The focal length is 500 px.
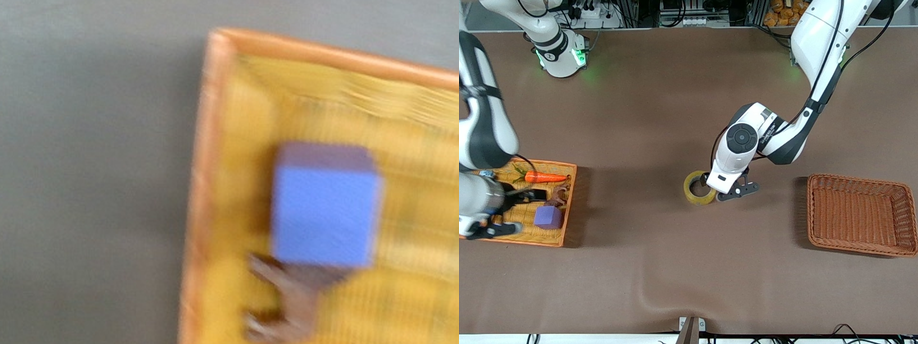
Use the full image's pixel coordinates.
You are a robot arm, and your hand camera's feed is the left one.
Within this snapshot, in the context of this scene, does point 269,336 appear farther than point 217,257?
Yes

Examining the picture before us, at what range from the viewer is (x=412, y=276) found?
355mm

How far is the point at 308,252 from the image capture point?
296 mm

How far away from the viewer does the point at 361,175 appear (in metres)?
0.281

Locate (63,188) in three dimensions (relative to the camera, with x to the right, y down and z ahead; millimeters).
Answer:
(-126, 14, 398)

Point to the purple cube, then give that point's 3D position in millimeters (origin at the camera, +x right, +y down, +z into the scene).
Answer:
(324,203), at (56, 19, 287)

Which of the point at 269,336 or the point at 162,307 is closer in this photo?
the point at 269,336

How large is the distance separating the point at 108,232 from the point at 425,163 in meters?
0.244

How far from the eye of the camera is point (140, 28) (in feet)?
1.190

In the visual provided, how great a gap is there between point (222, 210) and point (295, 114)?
0.083 meters

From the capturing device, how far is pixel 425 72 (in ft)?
0.854

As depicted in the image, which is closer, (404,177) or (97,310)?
(404,177)

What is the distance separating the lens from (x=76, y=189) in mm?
396

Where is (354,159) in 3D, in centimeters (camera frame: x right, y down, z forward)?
(7.8, -0.8, 30.6)

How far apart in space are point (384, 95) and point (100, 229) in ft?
0.778

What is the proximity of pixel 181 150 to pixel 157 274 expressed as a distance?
10.2 cm

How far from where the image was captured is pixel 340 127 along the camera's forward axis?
0.338 meters

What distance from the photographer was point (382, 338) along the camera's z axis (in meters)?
0.369
